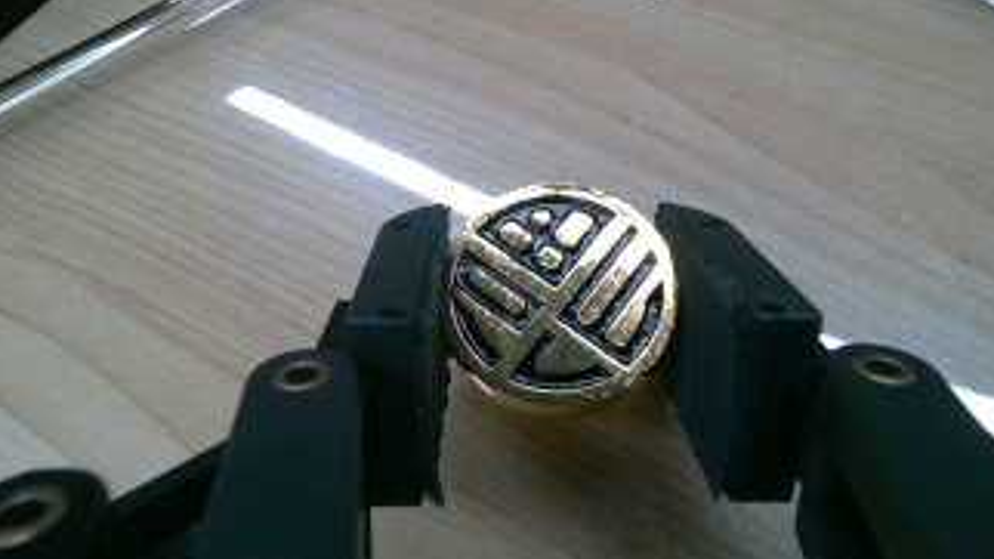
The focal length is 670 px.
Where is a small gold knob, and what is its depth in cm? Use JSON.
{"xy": [560, 276], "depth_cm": 8.2}
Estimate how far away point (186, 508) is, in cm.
6.1
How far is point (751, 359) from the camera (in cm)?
6.8
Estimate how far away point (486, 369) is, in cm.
7.8
